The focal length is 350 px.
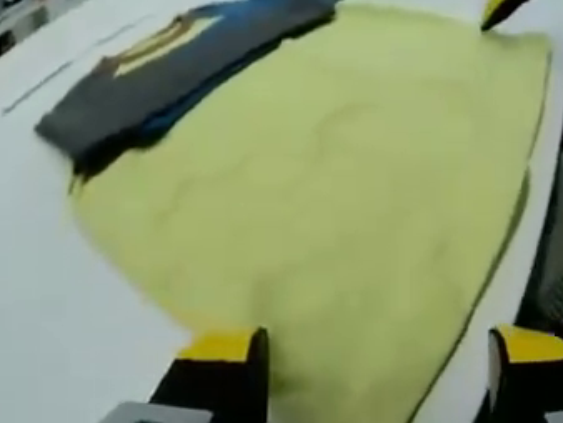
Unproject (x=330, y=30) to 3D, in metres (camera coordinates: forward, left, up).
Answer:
(0.312, -0.041, 0.176)

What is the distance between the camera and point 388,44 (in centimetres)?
27.6

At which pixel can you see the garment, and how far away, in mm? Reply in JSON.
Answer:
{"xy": [184, 62], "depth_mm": 304}

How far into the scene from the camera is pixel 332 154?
195 mm

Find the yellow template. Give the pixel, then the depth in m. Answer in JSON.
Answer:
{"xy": [328, 190], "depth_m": 0.178}

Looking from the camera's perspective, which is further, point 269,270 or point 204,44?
point 204,44

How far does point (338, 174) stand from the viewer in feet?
0.603

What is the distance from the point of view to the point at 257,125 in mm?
224

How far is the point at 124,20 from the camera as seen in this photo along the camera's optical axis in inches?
19.54

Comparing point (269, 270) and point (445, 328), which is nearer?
point (445, 328)

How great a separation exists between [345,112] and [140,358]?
7.23 inches

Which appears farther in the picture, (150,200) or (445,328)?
(150,200)

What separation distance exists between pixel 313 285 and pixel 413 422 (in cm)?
6.8

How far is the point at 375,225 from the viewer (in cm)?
15.9

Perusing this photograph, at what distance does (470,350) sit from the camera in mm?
114

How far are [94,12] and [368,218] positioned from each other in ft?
2.647

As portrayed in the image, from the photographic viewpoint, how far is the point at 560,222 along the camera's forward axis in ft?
0.468

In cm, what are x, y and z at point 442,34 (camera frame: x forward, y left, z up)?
(28.2, -14.7, 17.1)

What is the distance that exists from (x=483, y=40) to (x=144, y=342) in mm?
355
